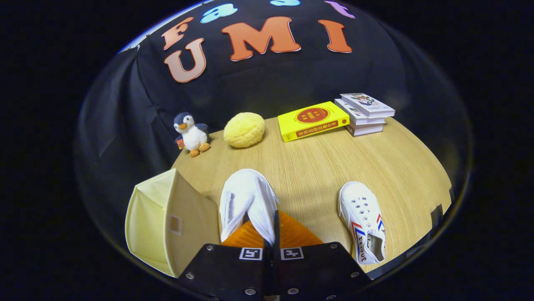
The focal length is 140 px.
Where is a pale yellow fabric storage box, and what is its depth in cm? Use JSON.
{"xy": [167, 221], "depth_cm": 13.4}
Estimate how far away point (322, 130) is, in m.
0.46
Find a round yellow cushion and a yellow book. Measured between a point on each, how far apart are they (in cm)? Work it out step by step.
Round yellow cushion: pixel (244, 129), depth ≈ 46.4 cm
Yellow book: pixel (313, 120), depth ≈ 47.6 cm
Difference in the image plane ≈ 25.2 cm
Depth difference = 47.6 - 46.4 = 1.2 cm
Total distance = √(difference in the image plane² + depth difference²) = √(25.2² + 1.2²) = 25.2 cm
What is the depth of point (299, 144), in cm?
46.6
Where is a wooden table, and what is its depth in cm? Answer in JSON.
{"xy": [325, 162], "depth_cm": 38.2}
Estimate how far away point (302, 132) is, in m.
0.47
